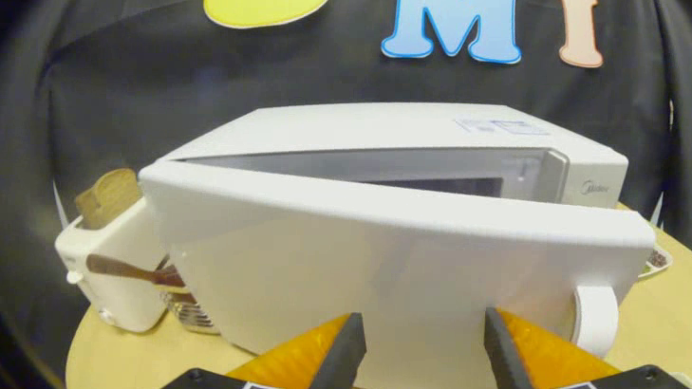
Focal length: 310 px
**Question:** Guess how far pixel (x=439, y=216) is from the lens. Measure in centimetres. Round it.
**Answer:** 13

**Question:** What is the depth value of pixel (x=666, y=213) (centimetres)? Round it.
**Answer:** 58

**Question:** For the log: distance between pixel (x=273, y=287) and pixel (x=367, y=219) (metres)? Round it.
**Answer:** 0.10

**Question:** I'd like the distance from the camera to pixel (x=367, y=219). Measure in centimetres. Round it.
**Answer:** 14

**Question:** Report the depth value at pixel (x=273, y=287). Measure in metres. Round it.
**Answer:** 0.20

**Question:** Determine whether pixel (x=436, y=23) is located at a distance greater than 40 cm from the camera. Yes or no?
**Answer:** yes

